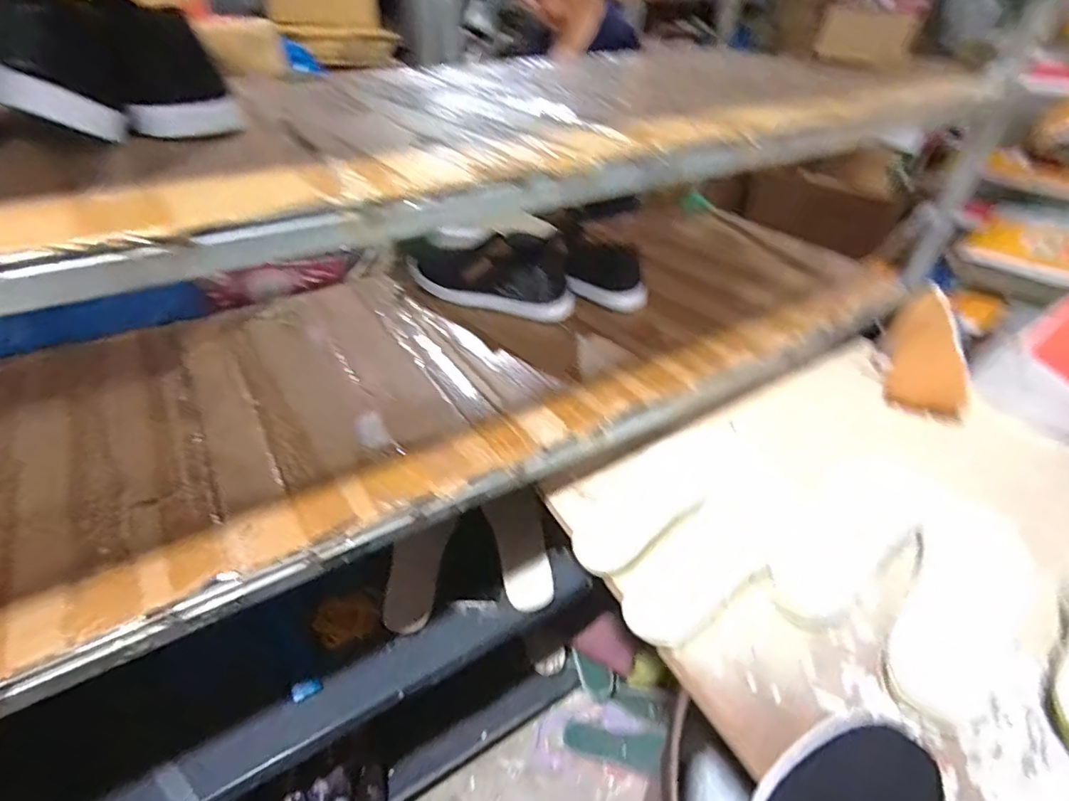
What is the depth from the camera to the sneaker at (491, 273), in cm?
80.1
